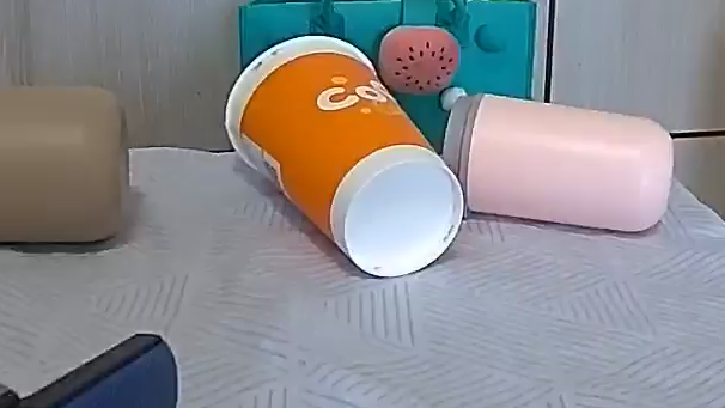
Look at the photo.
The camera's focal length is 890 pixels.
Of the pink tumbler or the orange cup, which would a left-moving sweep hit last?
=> the orange cup
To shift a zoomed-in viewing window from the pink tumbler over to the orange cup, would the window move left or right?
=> left
